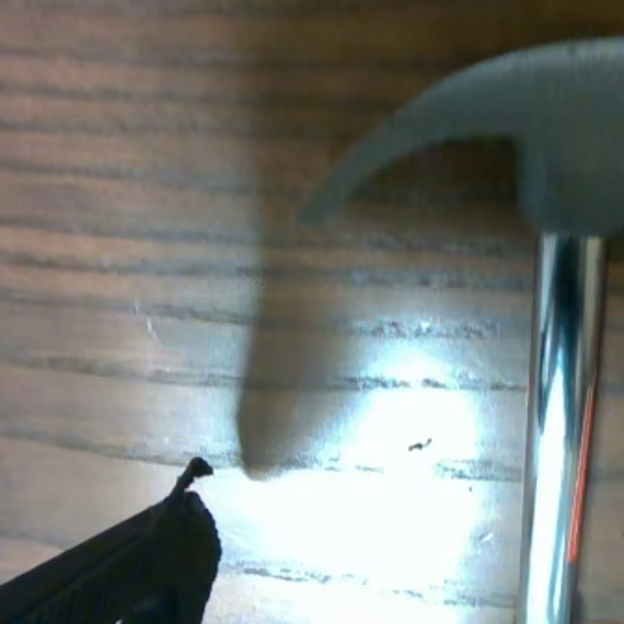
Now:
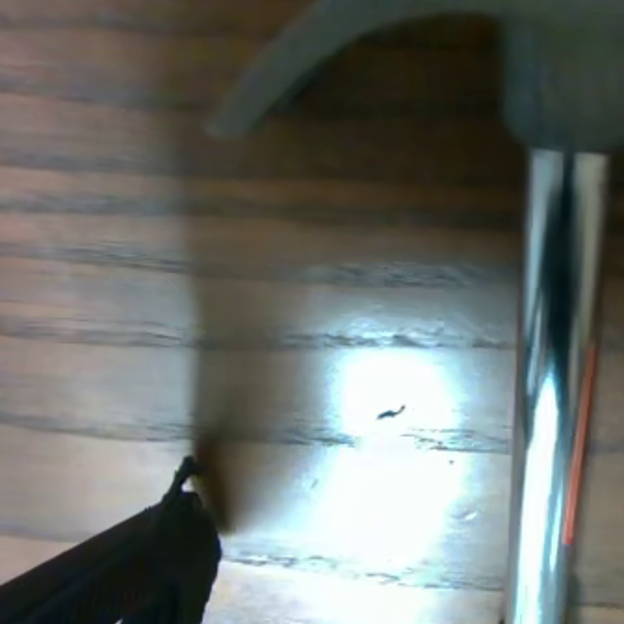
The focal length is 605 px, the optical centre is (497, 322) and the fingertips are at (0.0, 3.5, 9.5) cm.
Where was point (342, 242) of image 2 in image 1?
[384, 301]
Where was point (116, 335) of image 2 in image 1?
[187, 376]
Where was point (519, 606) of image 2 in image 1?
[529, 617]
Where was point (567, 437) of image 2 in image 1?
[572, 465]
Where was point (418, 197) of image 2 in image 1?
[449, 266]
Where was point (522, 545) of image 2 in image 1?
[532, 561]
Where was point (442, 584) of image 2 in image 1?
[460, 600]
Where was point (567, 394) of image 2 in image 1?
[572, 429]
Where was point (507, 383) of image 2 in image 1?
[520, 420]
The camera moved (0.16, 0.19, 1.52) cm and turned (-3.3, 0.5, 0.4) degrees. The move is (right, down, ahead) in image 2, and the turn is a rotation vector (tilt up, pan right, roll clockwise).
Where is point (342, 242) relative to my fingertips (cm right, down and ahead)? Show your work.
In image 1: (384, 301)
Lens distortion: small
Corrected for the turn = (384, 301) rotated by (3.3, -0.5, -0.4) degrees = (378, 267)
Parallax in x = 378 − 342 = 36 px
Pixels from centre = 378 − 497 = -119 px
Depth = (focal length × move right − pixels from centre × move ahead) / parallax = (605 × 0.16 − (-119) × 1.52) / 36 = (96.8 − (-180.88)) / 36 = 277.68 / 36 = 7.7 cm
Right of the camera = (x − centre x) × depth / focal length = (342 − 497) × 7.7 / 605 = -2.0 cm
Down from the camera = (y − centre y) × depth / focal length = (242 − 322) × 7.7 / 605 = -1.0 cm
From the fingertips = (right, down, depth) − fingertips = (-2.0, -1.0, 7.7) − (0.0, 3.5, 9.5) = (-2.0, -4.5, -1.8) cm
Between the fingers? no
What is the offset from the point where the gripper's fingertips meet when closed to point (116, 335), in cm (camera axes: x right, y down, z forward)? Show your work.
In image 1: (187, 376)
Lens distortion: small
Corrected for the turn = (187, 376) rotated by (3.3, -0.5, -0.4) degrees = (182, 343)
Parallax in x = 182 − 116 = 66 px
Pixels from centre = 182 − 497 = -315 px
Depth = (focal length × move right − pixels from centre × move ahead) / parallax = (605 × 0.16 − (-315) × 1.52) / 66 = (96.8 − (-478.8)) / 66 = 575.6 / 66 = 8.7 cm
Right of the camera = (x − centre x) × depth / focal length = (116 − 497) × 8.7 / 605 = -5.5 cm
Down from the camera = (y − centre y) × depth / focal length = (335 − 322) × 8.7 / 605 = 0.2 cm
From the fingertips = (right, down, depth) − fingertips = (-5.5, 0.2, 8.7) − (0.0, 3.5, 9.5) = (-5.5, -3.3, -0.8) cm
Between the fingers? no
